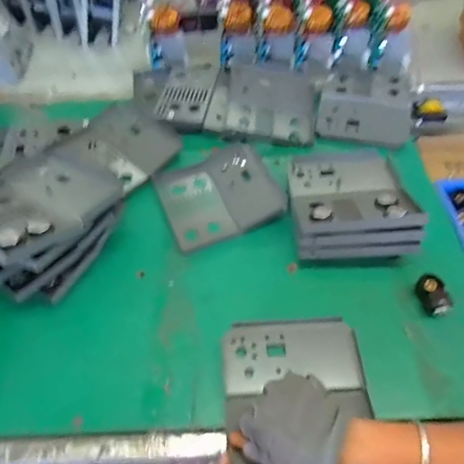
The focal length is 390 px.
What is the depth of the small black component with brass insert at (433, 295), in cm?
48.7
